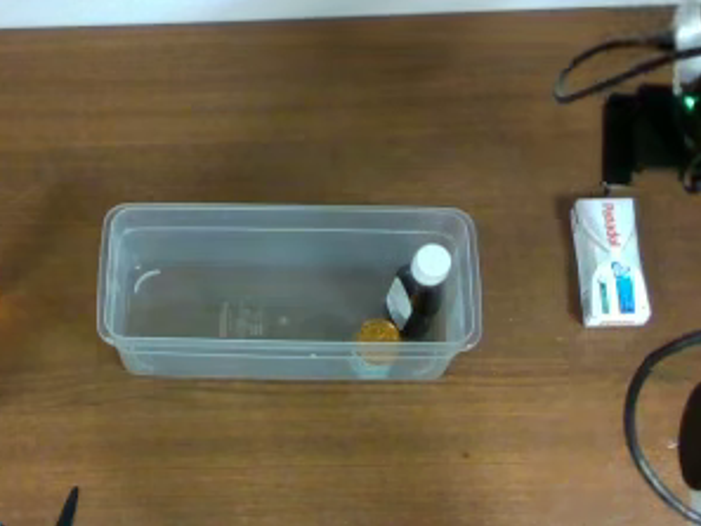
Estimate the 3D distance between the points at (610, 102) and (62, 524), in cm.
50.4
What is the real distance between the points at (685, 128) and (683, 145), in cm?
1.6
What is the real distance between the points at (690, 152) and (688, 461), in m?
0.26
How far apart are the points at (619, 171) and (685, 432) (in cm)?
25.2
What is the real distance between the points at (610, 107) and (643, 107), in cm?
2.8
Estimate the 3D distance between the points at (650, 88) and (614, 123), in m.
0.03
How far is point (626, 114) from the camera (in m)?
0.80
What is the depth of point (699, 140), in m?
0.74
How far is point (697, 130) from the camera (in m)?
0.74
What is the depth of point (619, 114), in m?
0.80
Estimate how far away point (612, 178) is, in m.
0.80
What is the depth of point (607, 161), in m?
0.80
